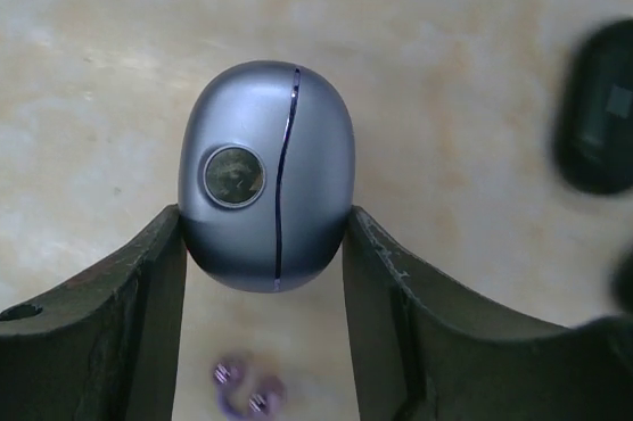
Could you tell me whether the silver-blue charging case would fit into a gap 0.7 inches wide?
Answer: no
